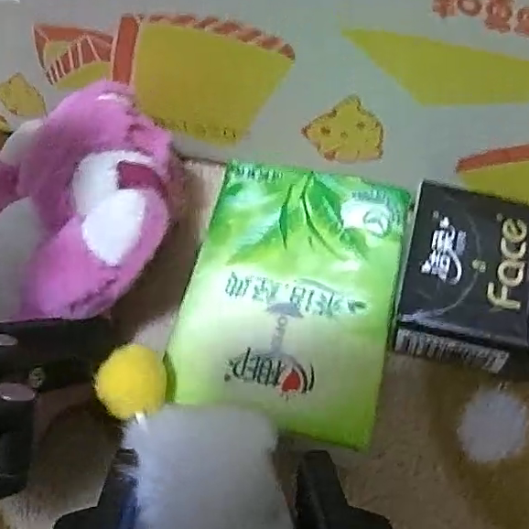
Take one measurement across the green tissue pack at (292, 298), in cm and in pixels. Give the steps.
True size ≈ 5.1 cm
Edges: (191, 276), (390, 321)
Size in the image = √((390 − 191)² + (321 − 276)²) = 204 px
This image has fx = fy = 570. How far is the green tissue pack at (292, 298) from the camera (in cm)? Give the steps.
Depth = focal length × true size / size in the image = 570 × 5.1 / 204 = 14.2 cm
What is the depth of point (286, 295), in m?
0.135
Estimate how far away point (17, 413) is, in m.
0.091
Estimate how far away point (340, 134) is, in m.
0.153
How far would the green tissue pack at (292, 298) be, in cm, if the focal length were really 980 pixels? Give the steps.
Depth = focal length × true size / size in the image = 980 × 5.1 / 204 = 24.5 cm
